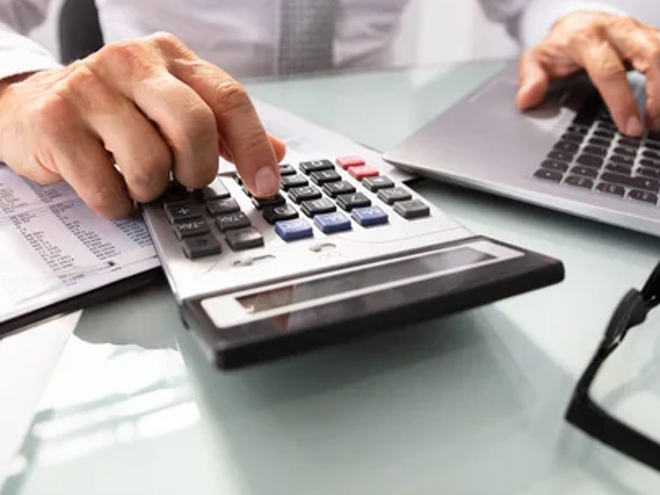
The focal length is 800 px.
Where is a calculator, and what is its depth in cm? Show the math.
Pixel: (324, 260)
Edge pixels: (160, 260), (556, 260)
Apparent span = 556 - 160 = 396 px
Actual span ~ 16.0 cm
Distance = focal length * actual span / apparent span = 800 * 16.0 / 396 = 32.3 cm
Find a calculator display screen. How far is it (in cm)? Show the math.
Pixel: (363, 280)
Edge pixels: (242, 306), (494, 257)
Apparent span = sqrt((494 - 242)**2 + (306 - 257)**2) = 257 px
Actual span ~ 9.9 cm
Distance = focal length * actual span / apparent span = 800 * 9.9 / 257 = 30.8 cm
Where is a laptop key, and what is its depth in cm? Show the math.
Pixel: (631, 182)
Edge pixels: (602, 175), (657, 187)
Apparent span = sqrt((657 - 602)**2 + (187 - 175)**2) = 56 px
Actual span ~ 3.1 cm
Distance = focal length * actual span / apparent span = 800 * 3.1 / 56 = 44.3 cm
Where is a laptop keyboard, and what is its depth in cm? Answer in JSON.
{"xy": [637, 160], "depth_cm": 48.1}
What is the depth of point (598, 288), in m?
0.373
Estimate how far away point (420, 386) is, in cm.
29.8
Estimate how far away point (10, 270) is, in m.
0.338
